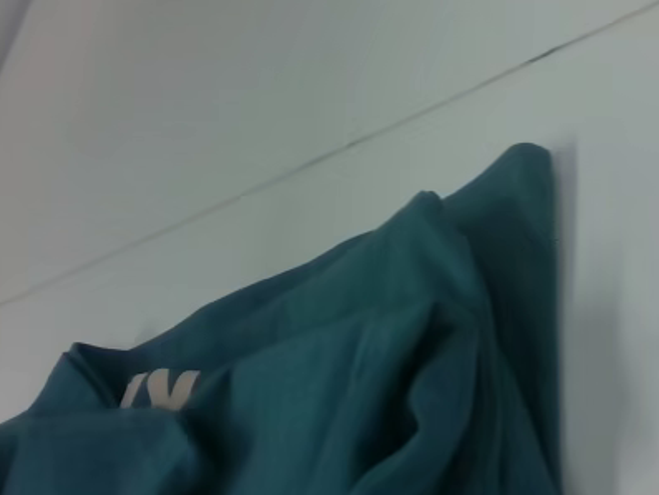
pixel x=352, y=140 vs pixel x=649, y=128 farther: Pixel x=352, y=140.
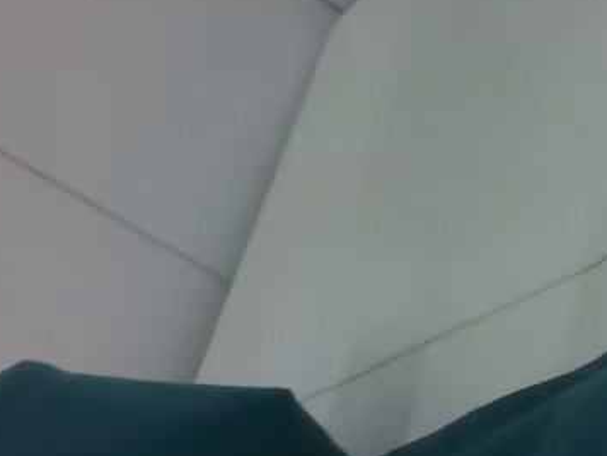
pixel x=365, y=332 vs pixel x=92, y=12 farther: Pixel x=92, y=12.
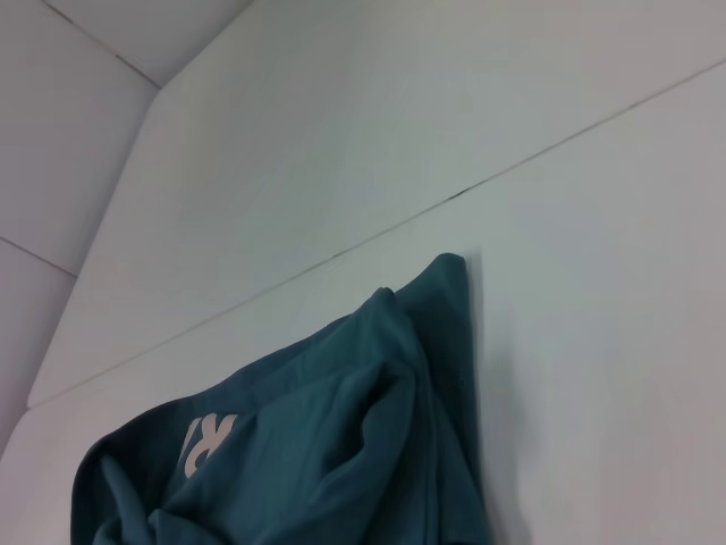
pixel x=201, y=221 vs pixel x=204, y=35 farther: Pixel x=204, y=35.
